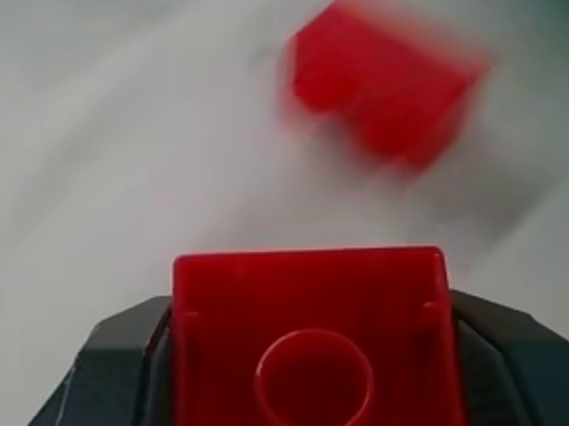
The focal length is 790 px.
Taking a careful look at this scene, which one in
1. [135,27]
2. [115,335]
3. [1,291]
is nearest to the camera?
[115,335]

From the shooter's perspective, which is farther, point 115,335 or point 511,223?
point 511,223

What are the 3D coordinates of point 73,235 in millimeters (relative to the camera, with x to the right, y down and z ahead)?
(-40, 4, 148)

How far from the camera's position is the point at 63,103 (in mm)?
167

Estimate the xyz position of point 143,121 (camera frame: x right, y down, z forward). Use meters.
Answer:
(-0.029, -0.019, 0.164)

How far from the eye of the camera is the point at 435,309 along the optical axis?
0.087m

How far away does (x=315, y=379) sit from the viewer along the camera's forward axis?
0.086 m

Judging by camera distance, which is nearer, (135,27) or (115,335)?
(115,335)

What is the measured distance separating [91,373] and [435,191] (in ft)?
0.307

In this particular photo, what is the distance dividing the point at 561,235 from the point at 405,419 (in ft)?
0.245

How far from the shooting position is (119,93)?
168mm

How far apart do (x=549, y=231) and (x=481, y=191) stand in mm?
15

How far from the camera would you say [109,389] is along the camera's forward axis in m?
0.072

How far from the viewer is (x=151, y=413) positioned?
0.232ft

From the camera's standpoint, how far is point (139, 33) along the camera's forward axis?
0.178m

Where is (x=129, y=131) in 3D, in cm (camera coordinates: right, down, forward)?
(-3.2, -1.7, 16.3)

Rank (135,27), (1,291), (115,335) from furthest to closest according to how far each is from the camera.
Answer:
(135,27) → (1,291) → (115,335)

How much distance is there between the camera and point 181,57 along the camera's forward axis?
174 millimetres

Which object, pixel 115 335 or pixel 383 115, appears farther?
pixel 383 115

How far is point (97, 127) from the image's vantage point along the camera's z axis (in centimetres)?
16.3

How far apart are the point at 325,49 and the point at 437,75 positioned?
2.1 cm
